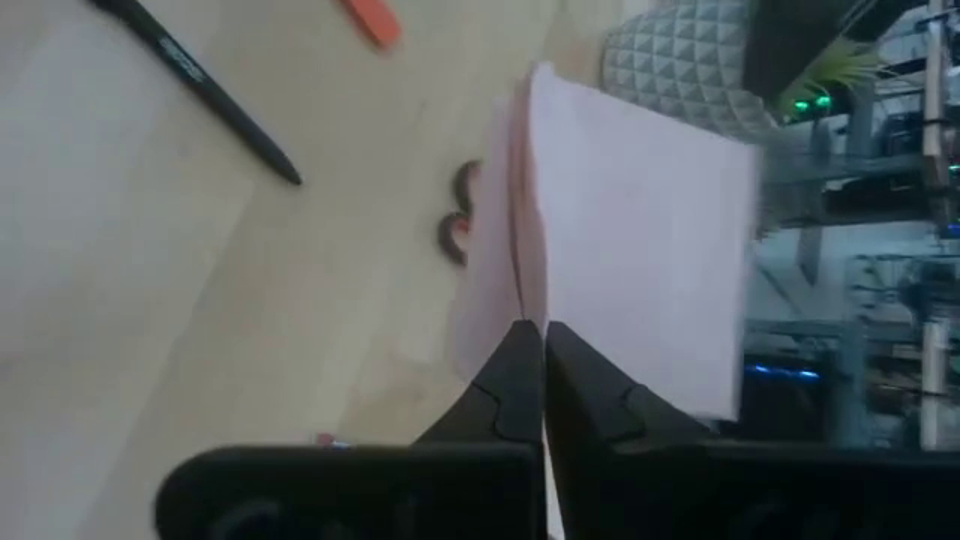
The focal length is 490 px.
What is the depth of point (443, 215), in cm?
32.5
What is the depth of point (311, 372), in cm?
26.3
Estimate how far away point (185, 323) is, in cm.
22.3
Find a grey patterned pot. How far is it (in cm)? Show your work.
Pixel: (675, 50)
Edge pixels: (602, 71), (741, 71)
Apparent size = 741 - 602 = 139 px
Physical size: about 11.9 cm
Distance from the camera = focal length * physical size / apparent size = 490 * 11.9 / 139 = 41.9 cm
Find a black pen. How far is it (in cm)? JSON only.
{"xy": [182, 65], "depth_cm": 21.5}
